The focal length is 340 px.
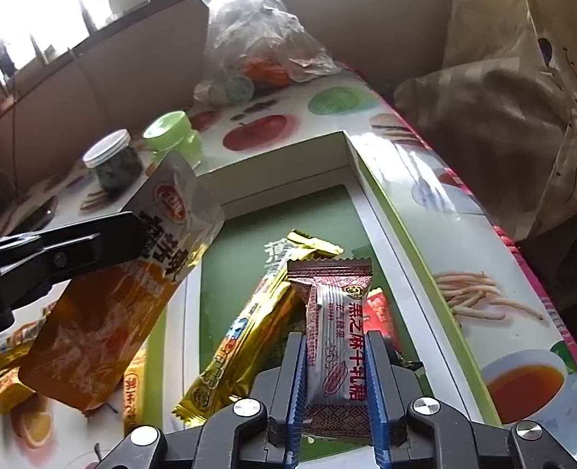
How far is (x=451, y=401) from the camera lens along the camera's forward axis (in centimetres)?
12.7

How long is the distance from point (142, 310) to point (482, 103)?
21.20 inches

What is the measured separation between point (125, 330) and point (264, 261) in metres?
0.115

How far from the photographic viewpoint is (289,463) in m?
0.065

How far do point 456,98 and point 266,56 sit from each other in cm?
31.3

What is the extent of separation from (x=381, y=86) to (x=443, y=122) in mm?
163

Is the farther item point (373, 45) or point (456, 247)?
point (373, 45)

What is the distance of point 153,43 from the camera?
1.738 feet

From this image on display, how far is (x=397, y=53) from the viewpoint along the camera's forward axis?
569mm

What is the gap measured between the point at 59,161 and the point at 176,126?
19.47 inches

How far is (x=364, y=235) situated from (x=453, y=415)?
15.8 centimetres

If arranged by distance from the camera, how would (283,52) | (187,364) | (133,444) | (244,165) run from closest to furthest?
(133,444), (187,364), (244,165), (283,52)

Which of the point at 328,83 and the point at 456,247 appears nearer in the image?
the point at 456,247

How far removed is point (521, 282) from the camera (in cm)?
15.8

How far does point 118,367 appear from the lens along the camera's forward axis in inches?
5.05

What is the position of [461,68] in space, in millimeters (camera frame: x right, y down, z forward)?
(286, -293, 476)

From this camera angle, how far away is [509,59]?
0.408 meters

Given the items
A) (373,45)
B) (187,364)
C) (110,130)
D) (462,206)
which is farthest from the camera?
(110,130)

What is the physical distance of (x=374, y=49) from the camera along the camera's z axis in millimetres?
567

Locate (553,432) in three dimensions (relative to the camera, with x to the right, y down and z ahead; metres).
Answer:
(0.116, 0.089, 0.097)

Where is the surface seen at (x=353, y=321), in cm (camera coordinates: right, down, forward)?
(2.2, 3.1, 11.5)

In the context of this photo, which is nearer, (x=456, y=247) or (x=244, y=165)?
(x=456, y=247)

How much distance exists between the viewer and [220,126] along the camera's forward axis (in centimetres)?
45.0
